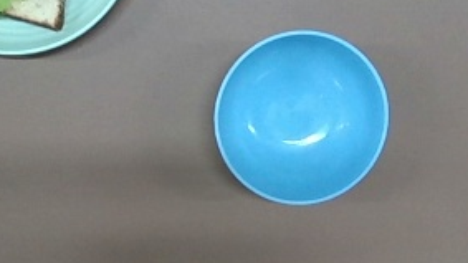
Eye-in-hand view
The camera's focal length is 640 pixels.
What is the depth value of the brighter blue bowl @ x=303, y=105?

0.530 metres

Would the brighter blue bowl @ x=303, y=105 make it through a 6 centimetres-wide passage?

no

